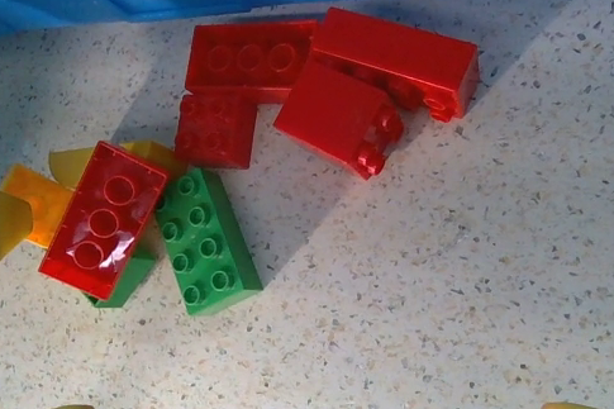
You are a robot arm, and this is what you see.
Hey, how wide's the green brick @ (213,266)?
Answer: Roughly 3.4 centimetres
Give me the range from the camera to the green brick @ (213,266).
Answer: Roughly 22.3 centimetres
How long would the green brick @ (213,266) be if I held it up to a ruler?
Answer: Roughly 6.3 centimetres
